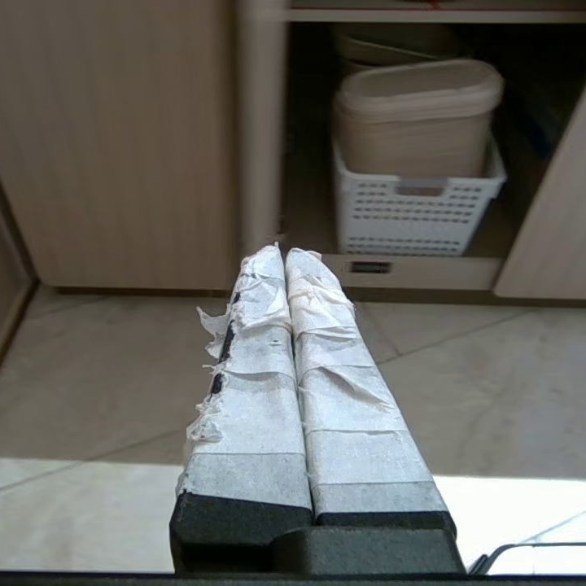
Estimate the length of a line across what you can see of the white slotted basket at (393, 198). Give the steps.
Actual size ~ 25.0 cm
Edge pixels: (336, 199), (493, 198)
Apparent size = sqrt((493 - 336)**2 + (199 - 198)**2) = 157 px
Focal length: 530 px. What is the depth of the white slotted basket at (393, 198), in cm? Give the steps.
Depth = focal length * actual size / apparent size = 530 * 25.0 / 157 = 84.4 cm
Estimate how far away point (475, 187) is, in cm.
83.4
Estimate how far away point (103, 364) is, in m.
0.93
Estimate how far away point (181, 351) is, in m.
0.94
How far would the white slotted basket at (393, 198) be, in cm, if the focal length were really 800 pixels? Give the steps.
Depth = focal length * actual size / apparent size = 800 * 25.0 / 157 = 127.4 cm
